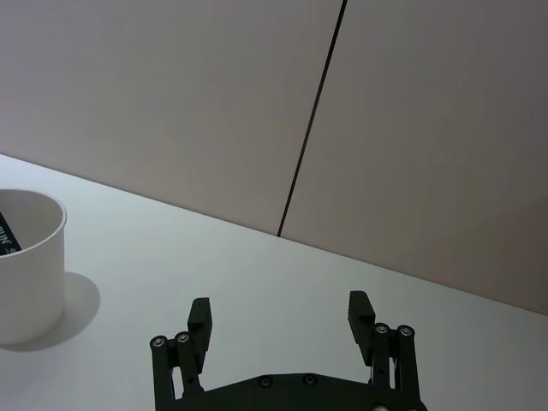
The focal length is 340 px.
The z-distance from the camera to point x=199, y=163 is 45.7 centimetres.
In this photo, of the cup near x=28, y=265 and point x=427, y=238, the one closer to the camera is the cup near x=28, y=265.
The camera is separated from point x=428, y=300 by 45.3 centimetres.
